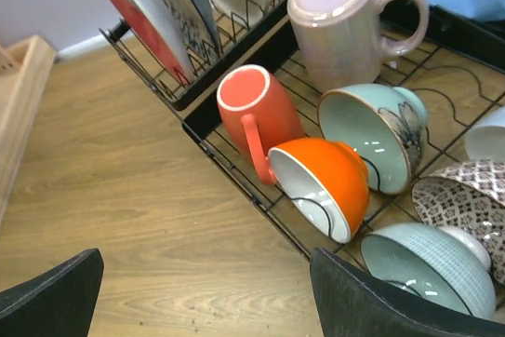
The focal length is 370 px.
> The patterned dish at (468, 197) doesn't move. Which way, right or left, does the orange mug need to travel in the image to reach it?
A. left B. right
B.
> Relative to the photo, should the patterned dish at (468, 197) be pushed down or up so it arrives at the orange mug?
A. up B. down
A.
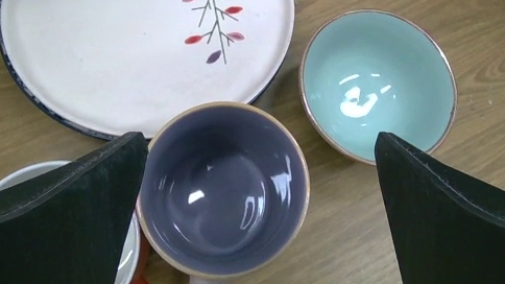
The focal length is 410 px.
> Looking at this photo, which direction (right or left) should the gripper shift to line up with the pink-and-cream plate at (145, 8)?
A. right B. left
B.
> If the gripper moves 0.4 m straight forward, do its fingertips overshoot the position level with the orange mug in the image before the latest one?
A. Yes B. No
A.
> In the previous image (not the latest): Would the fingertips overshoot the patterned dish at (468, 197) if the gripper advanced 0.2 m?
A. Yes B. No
A.
